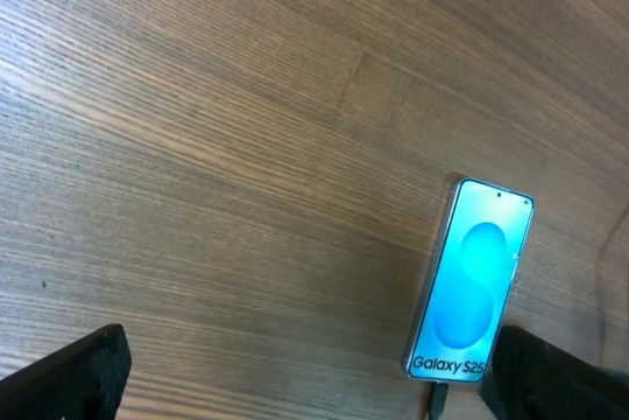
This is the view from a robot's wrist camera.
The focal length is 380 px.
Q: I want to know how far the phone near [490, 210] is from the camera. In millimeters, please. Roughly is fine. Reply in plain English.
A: Maybe 266 mm.
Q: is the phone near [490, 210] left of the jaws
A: No.
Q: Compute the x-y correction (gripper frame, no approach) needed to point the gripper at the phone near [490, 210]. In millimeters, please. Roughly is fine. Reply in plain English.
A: It's 124 mm right and 44 mm down in the gripper's frame.
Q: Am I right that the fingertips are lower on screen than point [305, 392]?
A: No.
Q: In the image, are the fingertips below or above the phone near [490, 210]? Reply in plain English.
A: The fingertips appear below the phone near [490, 210] in the image.
